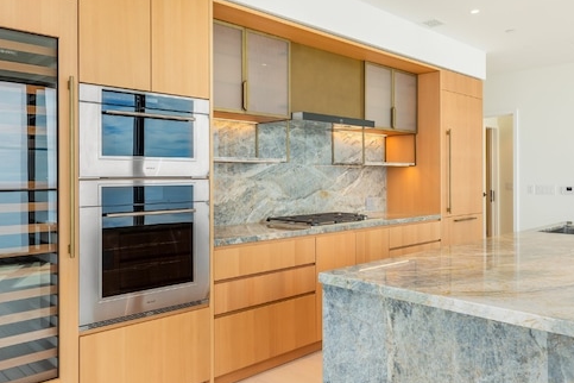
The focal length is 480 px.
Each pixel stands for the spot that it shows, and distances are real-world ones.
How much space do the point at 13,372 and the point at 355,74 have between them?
11.0 ft

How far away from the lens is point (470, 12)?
162 inches

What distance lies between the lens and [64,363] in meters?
2.27

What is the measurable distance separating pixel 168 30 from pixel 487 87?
5.51 meters

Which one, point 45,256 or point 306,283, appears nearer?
point 45,256

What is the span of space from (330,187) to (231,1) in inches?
82.1

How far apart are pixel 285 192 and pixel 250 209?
1.38 feet

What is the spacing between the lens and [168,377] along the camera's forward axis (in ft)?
8.68

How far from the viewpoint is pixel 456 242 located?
196 inches

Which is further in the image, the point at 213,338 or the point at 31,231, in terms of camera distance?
the point at 213,338

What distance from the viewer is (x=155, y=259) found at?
260 centimetres

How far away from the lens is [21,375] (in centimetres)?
217

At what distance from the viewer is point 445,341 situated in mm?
1655

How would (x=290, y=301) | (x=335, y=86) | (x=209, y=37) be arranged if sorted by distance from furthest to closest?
1. (x=335, y=86)
2. (x=290, y=301)
3. (x=209, y=37)

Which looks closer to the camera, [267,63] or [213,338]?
[213,338]

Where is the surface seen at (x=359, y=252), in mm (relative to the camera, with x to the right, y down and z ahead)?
(565, 476, 3806)

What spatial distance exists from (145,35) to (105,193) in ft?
2.82

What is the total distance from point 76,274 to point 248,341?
1.23 meters

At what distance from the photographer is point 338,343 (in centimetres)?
190

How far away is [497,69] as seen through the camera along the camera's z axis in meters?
6.43

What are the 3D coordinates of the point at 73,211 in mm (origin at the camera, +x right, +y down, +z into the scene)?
(-1005, 92, 2249)

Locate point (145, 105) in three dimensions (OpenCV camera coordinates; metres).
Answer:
(-0.75, -0.46, 2.52)

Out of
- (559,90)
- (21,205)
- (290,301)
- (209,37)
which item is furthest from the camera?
(559,90)
